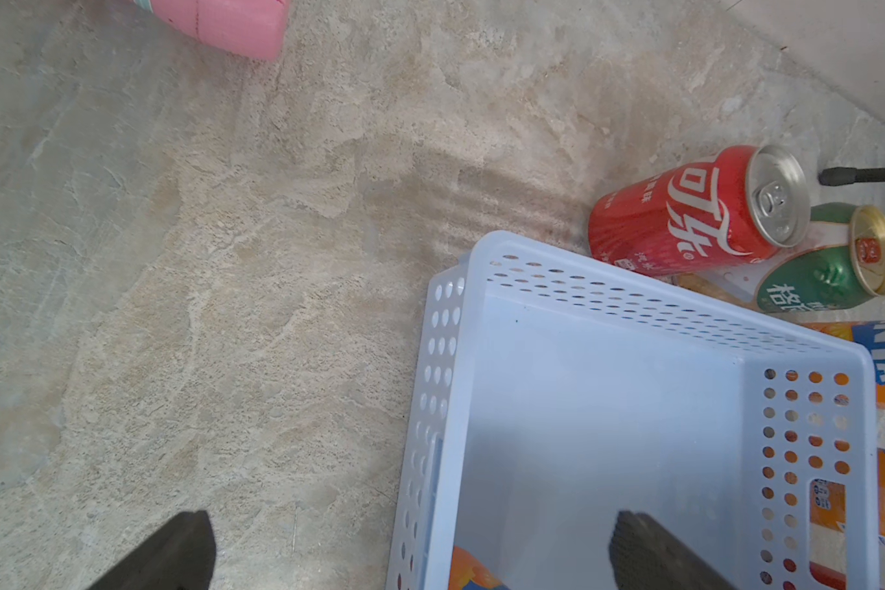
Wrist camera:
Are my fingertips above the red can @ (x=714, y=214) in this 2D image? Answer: no
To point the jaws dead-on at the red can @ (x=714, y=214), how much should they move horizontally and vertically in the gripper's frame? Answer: right by 16.2 centimetres / up by 1.2 centimetres
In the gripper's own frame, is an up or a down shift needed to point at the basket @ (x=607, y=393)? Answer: down
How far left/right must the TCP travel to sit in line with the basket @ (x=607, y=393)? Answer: right by 14.0 centimetres
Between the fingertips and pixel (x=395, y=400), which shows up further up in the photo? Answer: pixel (x=395, y=400)
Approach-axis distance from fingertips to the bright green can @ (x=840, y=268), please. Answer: 16.9 centimetres
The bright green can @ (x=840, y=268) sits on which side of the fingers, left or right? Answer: right
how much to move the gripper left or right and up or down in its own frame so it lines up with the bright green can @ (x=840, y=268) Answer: right by 25.2 centimetres / down by 2.1 centimetres
